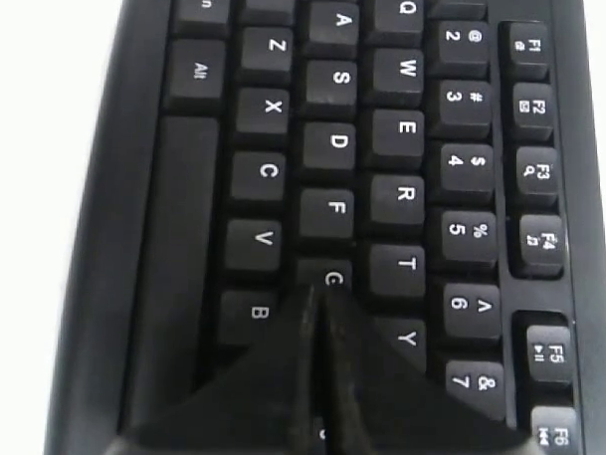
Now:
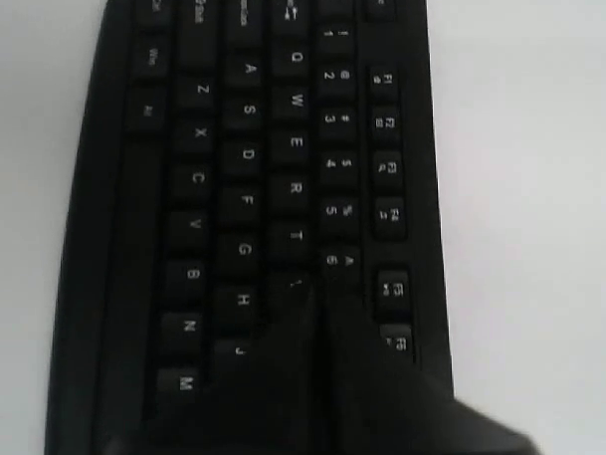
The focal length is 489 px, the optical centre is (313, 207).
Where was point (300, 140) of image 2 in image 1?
[411, 125]
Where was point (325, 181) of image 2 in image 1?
[449, 186]
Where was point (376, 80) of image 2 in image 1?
[519, 46]
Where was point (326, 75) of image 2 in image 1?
[449, 35]
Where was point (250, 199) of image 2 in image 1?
[341, 206]
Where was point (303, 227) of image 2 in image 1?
[415, 252]
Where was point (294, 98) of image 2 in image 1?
[403, 64]
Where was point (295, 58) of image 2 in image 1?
[404, 9]
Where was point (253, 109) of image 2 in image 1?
[346, 77]
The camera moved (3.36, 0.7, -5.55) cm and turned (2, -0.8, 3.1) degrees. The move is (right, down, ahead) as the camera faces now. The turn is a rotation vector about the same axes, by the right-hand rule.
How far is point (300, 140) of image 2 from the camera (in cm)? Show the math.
Same point in image 1: (411, 125)
Lens distortion: small
Corrected for the turn = (411, 125) rotated by (-2, 0.8, -3.1) degrees = (413, 137)
Disparity in x = 413 - 300 = 113 px
Pixels from centre = 413 - 313 = 100 px
Depth = (focal length * move right - pixels from centre * move ahead) / disparity = (489 * 3.36 - 100 * (-5.55)) / 113 = (1643.04 - (-555)) / 113 = 2198.04 / 113 = 19.5 cm
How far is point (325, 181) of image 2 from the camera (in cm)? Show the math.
Same point in image 1: (449, 186)
Lens distortion: small
Corrected for the turn = (449, 186) rotated by (-2, 0.8, -3.1) degrees = (455, 195)
Disparity in x = 455 - 325 = 130 px
Pixels from centre = 455 - 313 = 142 px
Depth = (focal length * move right - pixels from centre * move ahead) / disparity = (489 * 3.36 - 142 * (-5.55)) / 130 = (1643.04 - (-788.1)) / 130 = 2431.14 / 130 = 18.7 cm
